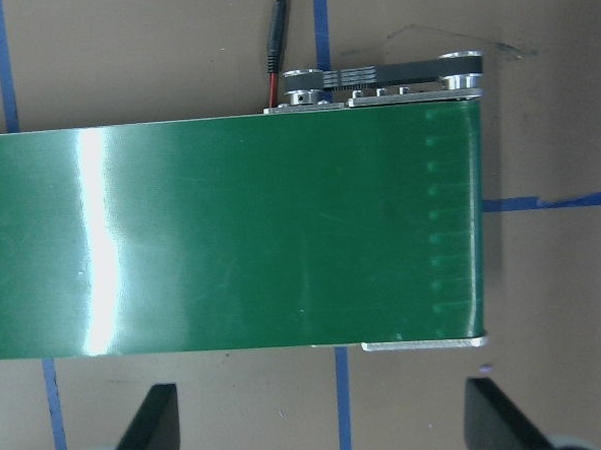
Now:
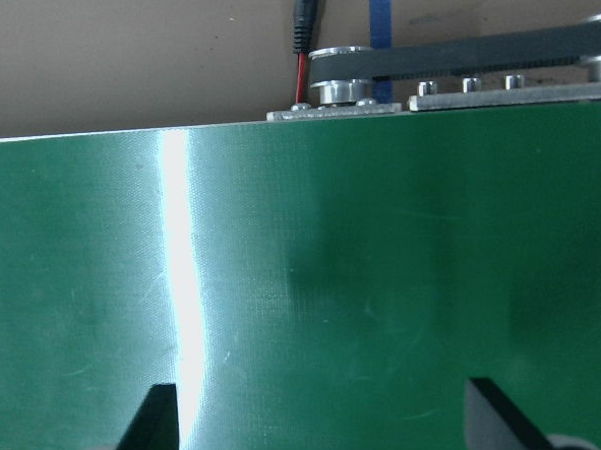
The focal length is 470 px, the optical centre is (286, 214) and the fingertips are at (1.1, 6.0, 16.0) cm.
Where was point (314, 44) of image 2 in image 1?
[280, 67]
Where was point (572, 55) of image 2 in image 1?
[434, 76]
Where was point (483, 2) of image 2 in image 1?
[385, 43]
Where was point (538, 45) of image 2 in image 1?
[416, 69]
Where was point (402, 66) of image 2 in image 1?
[340, 81]
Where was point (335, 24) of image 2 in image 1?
[293, 55]
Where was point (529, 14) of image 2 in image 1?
[412, 50]
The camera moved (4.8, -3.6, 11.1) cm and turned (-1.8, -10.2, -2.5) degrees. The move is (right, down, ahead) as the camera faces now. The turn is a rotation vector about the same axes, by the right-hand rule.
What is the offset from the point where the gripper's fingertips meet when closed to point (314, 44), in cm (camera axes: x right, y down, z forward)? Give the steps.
Same point in image 1: (280, 67)
Lens distortion: small
With the camera's turn undone = (280, 67) rotated by (1.8, 10.2, 2.5) degrees = (372, 50)
Shift in x = 372 - 314 = 58 px
Pixels from centre = 372 - 286 = 86 px
Depth = (focal length * move right - pixels from centre * move ahead) / shift = (470 * 4.8 - 86 * 11.1) / 58 = (2256 - 954.6) / 58 = 1301.4 / 58 = 22.4 cm
Right of the camera = (x - centre x) * depth / focal length = (314 - 286) * 22.4 / 470 = 1.3 cm
Down from the camera = (y - centre y) * depth / focal length = (44 - 214) * 22.4 / 470 = -8.1 cm
Offset = (right, down, depth) - fingertips = (1.3, -8.1, 22.4) - (1.1, 6.0, 16.0) = (0.2, -14.1, 6.4) cm
Between the fingers? no
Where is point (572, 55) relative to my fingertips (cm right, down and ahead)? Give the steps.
Same point in image 1: (434, 76)
Lens distortion: small, but the shift is too small to rely on once the turn is undone
Depth by eye: about 15.3 cm
Right of the camera = (x - centre x) * depth / focal length = (572 - 286) * 15.3 / 470 = 9.3 cm
Down from the camera = (y - centre y) * depth / focal length = (55 - 214) * 15.3 / 470 = -5.2 cm
Offset = (right, down, depth) - fingertips = (9.3, -5.2, 15.3) - (1.1, 6.0, 16.0) = (8.2, -11.2, -0.7) cm
Between the fingers? no
